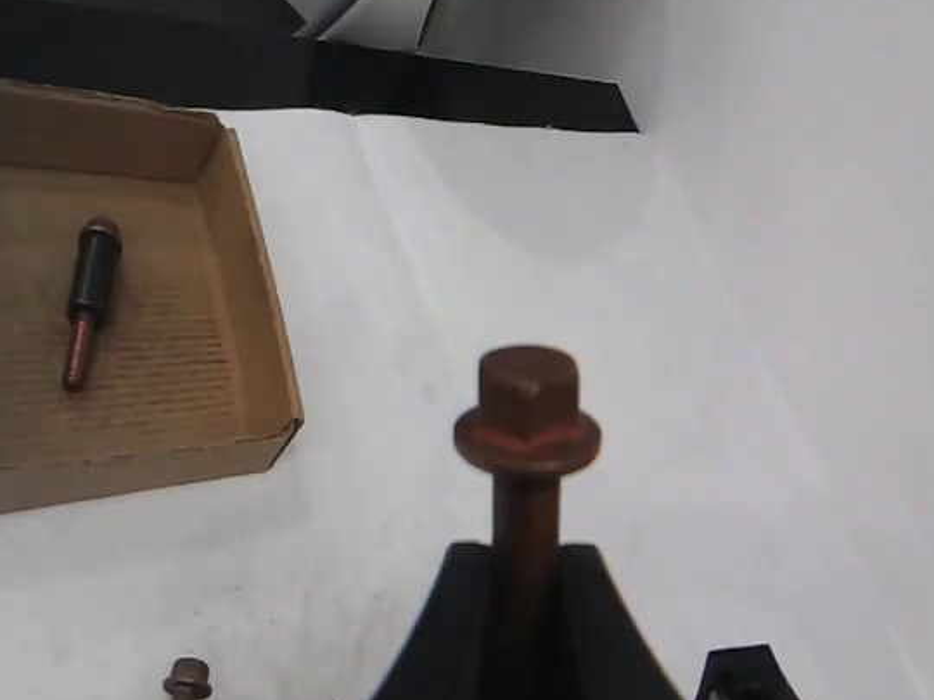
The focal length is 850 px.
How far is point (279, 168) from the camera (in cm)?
44.1
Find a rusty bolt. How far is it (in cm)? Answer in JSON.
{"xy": [528, 429], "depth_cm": 9.8}
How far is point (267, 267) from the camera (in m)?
0.365
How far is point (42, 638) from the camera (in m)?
0.300
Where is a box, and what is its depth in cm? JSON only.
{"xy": [256, 261], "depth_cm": 36.7}
